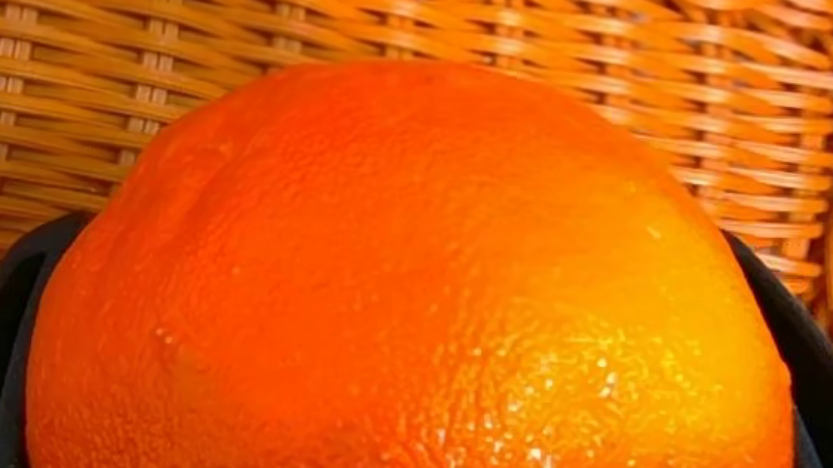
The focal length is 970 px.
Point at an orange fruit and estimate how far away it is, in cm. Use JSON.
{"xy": [415, 415], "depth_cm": 6.8}
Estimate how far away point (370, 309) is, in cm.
7.0
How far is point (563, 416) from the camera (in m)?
0.069
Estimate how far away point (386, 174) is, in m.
0.075
